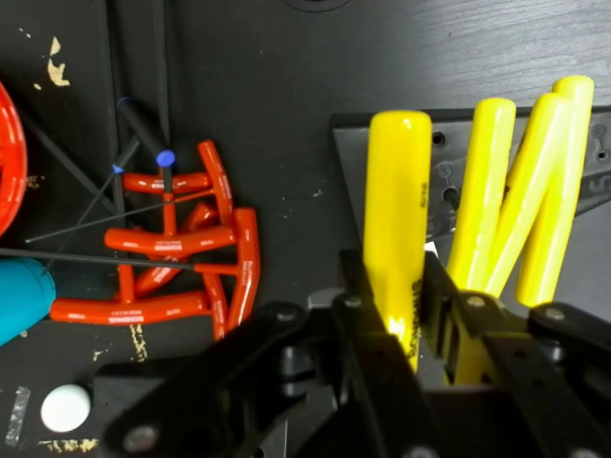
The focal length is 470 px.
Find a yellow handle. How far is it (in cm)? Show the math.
Position in the image: (400, 137)
Endpoints: (363, 238), (424, 241)
Size in pixels = √((424 − 363)² + (241 − 238)²) = 61 px
Actual size ≈ 2.0 cm
Distance from the camera = focal length × actual size ÷ size in pixels = 470 × 2.0 ÷ 61 = 15.4 cm
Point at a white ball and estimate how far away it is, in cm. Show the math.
Position in the image: (66, 404)
Endpoints: (65, 385), (65, 432)
Size in pixels = 432 − 385 = 47 px
Actual size ≈ 4.1 cm
Distance from the camera = focal length × actual size ÷ size in pixels = 470 × 4.1 ÷ 47 = 41.0 cm
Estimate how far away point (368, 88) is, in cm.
34.5
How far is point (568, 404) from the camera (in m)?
0.081
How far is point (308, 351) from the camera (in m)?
0.119
